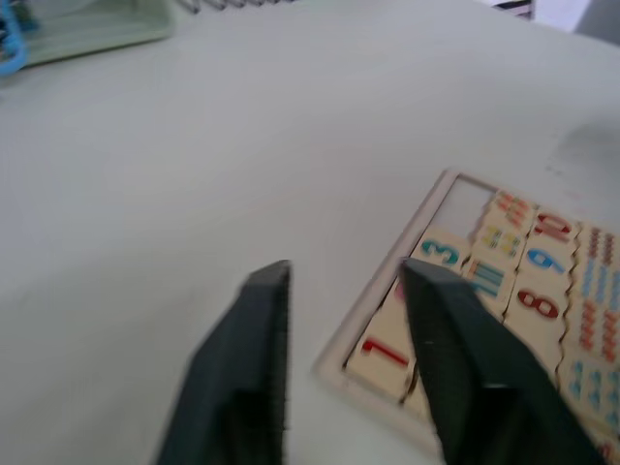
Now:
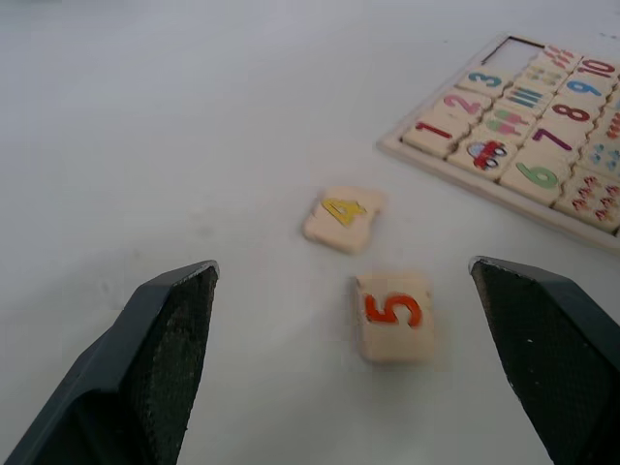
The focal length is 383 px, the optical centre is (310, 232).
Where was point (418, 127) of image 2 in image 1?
[365, 346]
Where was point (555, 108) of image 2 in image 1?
[520, 296]
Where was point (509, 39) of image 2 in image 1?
[457, 179]
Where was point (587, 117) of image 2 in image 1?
[555, 312]
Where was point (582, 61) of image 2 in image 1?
[537, 216]
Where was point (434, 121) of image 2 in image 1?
[385, 335]
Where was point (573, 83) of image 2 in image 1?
[533, 254]
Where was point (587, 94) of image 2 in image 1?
[549, 271]
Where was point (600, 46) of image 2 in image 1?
[547, 188]
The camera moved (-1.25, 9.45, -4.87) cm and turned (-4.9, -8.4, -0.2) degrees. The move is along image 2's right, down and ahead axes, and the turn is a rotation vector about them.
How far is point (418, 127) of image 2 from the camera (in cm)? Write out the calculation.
Match in image 1: (365, 346)
Lens distortion: small
Corrected for the turn = (365, 346) rotated by (4.9, 8.4, 0.2) degrees = (422, 314)
Disparity in y = 314 - 127 = 187 px
Pixels from centre = 314 - 232 = 82 px
Depth = (focal length * move down - pixels from centre * move ahead) / disparity = (383 * 9.45 - 82 * (-4.87)) / 187 = (3619.35 - (-399.34)) / 187 = 4018.69 / 187 = 21.5 cm
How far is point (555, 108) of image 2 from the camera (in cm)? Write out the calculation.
Match in image 1: (520, 296)
Lens distortion: small
Corrected for the turn = (520, 296) rotated by (4.9, 8.4, 0.2) degrees = (597, 268)
Disparity in y = 268 - 108 = 160 px
Pixels from centre = 268 - 232 = 36 px
Depth = (focal length * move down - pixels from centre * move ahead) / disparity = (383 * 9.45 - 36 * (-4.87)) / 160 = (3619.35 - (-175.32)) / 160 = 3794.67 / 160 = 23.7 cm
